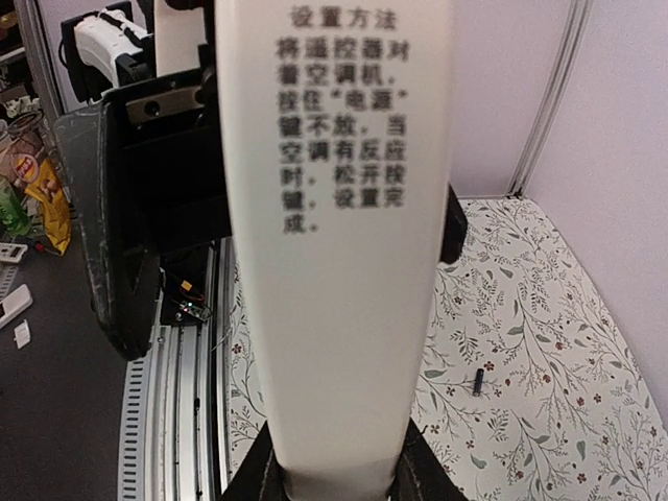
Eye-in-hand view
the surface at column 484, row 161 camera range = 0.78 m
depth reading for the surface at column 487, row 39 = 0.56 m
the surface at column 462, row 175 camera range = 0.80 m
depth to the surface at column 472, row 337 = 0.52 m
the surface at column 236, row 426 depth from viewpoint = 0.41 m
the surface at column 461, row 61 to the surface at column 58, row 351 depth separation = 0.15 m
